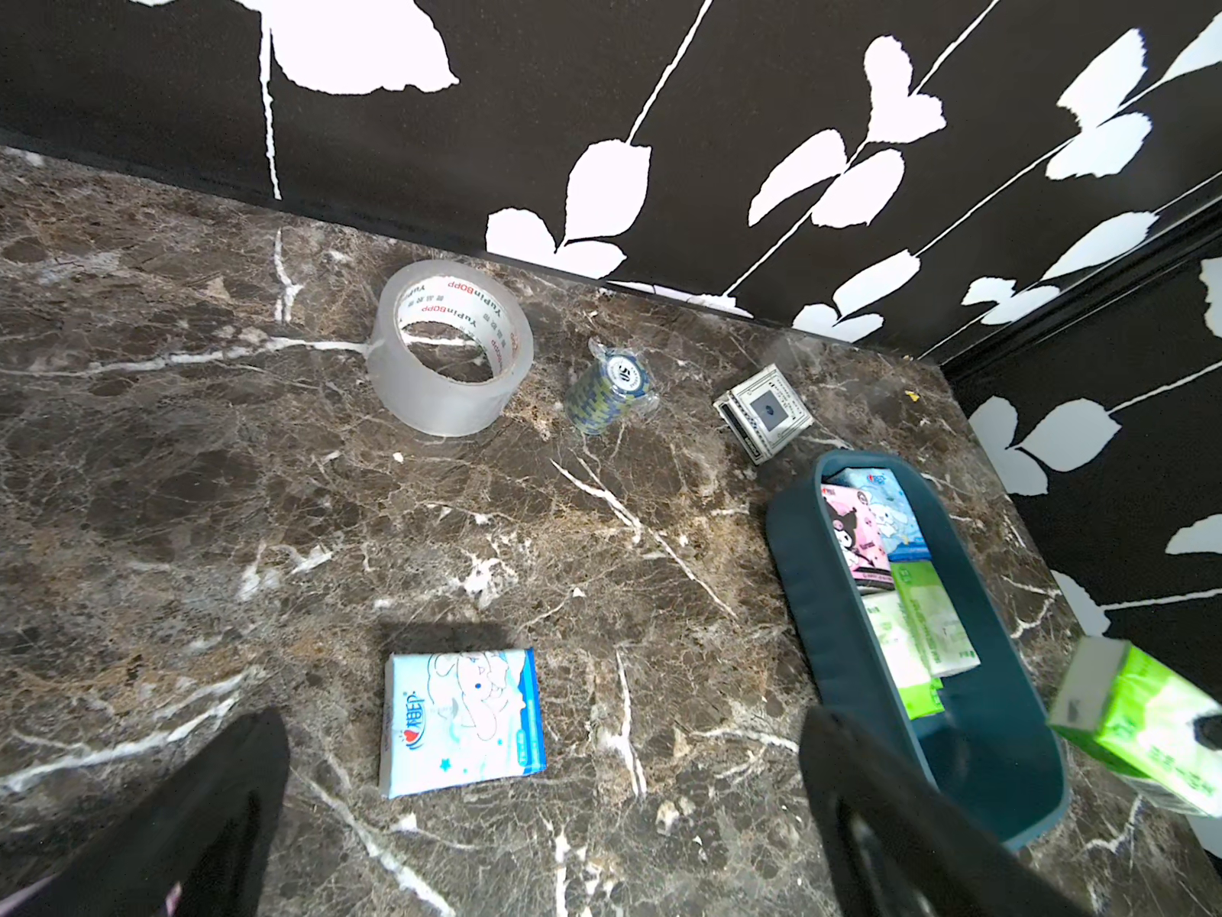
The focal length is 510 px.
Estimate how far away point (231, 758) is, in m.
0.078
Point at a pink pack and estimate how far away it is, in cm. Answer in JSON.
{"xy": [853, 523], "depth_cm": 38.0}
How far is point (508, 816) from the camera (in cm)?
25.3
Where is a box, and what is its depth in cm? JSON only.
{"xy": [461, 701], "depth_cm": 24.0}
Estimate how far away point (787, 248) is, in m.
0.523
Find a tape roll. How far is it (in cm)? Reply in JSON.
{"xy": [436, 291], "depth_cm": 34.0}
